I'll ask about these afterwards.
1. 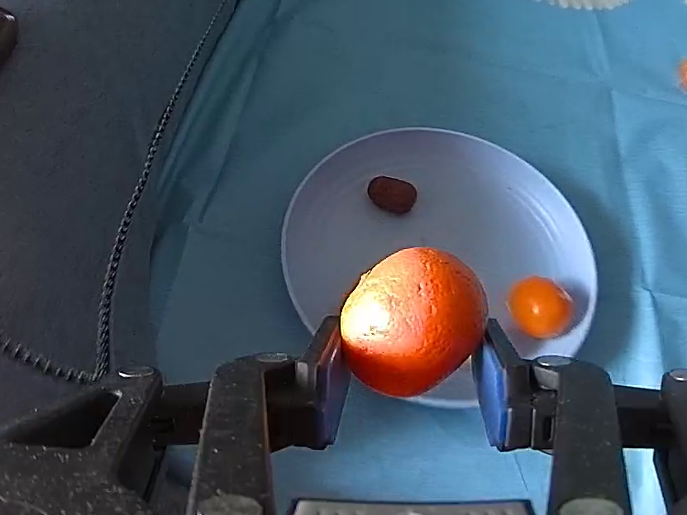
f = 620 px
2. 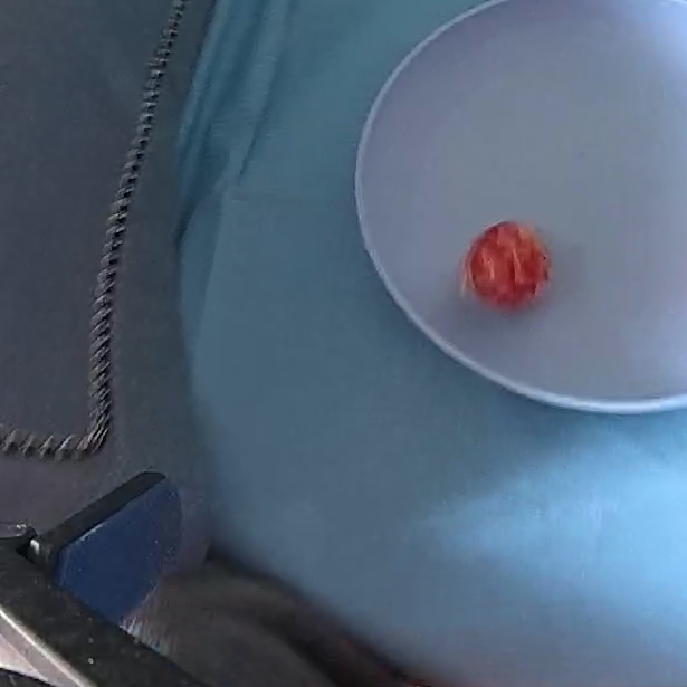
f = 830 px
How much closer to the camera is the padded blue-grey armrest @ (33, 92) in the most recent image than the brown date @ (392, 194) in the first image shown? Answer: 14.5 cm
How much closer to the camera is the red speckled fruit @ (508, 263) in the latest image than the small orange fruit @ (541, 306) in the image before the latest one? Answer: 5.6 cm
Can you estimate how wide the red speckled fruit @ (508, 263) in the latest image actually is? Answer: 3.2 cm
